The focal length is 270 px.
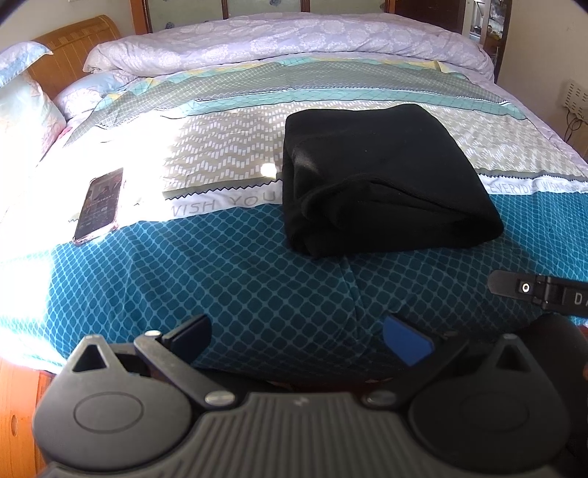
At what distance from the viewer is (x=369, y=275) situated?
228mm

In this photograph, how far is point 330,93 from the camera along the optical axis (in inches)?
21.09

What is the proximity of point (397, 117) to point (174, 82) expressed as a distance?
2.273 feet

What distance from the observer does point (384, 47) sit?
84.3cm

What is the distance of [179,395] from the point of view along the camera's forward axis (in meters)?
0.059

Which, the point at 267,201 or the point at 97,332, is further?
the point at 267,201

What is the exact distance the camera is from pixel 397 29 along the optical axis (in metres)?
0.809

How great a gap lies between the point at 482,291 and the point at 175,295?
27.8 centimetres

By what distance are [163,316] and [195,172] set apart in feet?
0.751

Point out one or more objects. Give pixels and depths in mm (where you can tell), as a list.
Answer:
- wooden headboard [73,47]
- black pants [382,180]: 204 mm
- phone [99,205]: 309 mm
- patterned bedspread [239,279]: 225 mm
- rolled lilac duvet [286,40]: 825 mm

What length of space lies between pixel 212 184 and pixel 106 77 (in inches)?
38.46

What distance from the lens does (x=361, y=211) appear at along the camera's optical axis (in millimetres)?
208

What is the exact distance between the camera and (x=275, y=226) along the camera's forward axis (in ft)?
0.895

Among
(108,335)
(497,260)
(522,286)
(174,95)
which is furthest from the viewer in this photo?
(174,95)

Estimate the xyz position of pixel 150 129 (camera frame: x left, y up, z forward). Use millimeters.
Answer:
(310, 255, 459)

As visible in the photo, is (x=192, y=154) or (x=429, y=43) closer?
(x=192, y=154)

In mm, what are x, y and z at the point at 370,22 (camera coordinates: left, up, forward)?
(-292, 973, 820)

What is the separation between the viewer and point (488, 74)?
843 mm
